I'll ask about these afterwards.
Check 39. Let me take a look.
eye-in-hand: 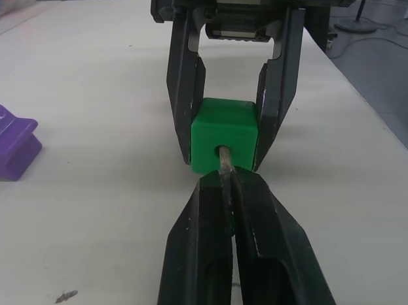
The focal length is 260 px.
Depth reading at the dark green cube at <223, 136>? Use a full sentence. The distance between the lens and the dark green cube at <223, 136> is 0.112 m.
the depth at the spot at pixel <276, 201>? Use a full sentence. The estimated depth of the spot at pixel <276, 201> from the camera is 0.072 m.
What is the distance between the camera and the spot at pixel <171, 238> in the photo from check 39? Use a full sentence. The range from the camera to the spot at pixel <171, 238> in the photo from check 39 is 0.067 m.
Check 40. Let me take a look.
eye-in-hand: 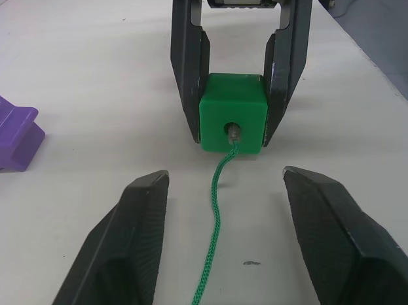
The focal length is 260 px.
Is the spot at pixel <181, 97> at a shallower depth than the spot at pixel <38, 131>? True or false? True.
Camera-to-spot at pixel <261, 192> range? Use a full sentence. Looking through the camera, the spot at pixel <261, 192> is about 0.115 m away.
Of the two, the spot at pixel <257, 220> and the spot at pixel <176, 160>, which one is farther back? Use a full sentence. Ranking the spot at pixel <257, 220> and the spot at pixel <176, 160> by depth, the farther comes out as the spot at pixel <176, 160>.
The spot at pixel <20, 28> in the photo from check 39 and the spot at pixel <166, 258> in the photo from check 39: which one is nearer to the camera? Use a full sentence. Between the spot at pixel <20, 28> in the photo from check 39 and the spot at pixel <166, 258> in the photo from check 39, the lens is nearest to the spot at pixel <166, 258> in the photo from check 39.
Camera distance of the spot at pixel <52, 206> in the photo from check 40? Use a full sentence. The distance from the camera to the spot at pixel <52, 206> in the photo from check 40 is 0.124 m.
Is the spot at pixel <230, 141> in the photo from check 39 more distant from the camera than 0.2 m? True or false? False.
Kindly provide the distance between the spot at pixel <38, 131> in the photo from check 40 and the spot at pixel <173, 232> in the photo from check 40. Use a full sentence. A string stretched from the spot at pixel <38, 131> in the photo from check 40 to the spot at pixel <173, 232> in the photo from check 40 would measure 0.105 m.
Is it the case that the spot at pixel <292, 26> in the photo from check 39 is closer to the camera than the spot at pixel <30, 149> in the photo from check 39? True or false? True.
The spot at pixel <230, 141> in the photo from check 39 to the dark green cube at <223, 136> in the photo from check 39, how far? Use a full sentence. From the spot at pixel <230, 141> in the photo from check 39 to the dark green cube at <223, 136> in the photo from check 39 it is 0.004 m.
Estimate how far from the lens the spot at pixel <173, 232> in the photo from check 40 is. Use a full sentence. The photo places the spot at pixel <173, 232> in the photo from check 40 at a depth of 0.105 m.
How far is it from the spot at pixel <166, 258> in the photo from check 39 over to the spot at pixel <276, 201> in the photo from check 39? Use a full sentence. In the real scene, the spot at pixel <166, 258> in the photo from check 39 and the spot at pixel <276, 201> in the photo from check 39 are separated by 0.033 m, point to point.
